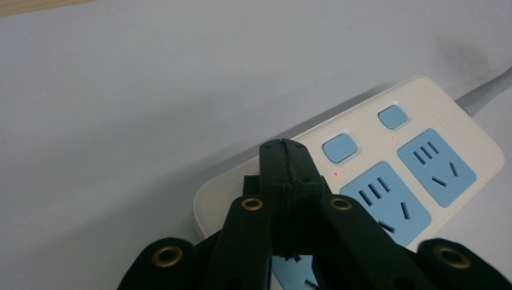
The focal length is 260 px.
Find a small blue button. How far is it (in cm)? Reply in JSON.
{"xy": [339, 148], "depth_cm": 12.6}
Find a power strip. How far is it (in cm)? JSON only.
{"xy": [395, 150], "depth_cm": 13.2}
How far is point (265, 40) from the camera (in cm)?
19.2
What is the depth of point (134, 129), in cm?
14.2
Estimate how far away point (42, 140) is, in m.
0.130
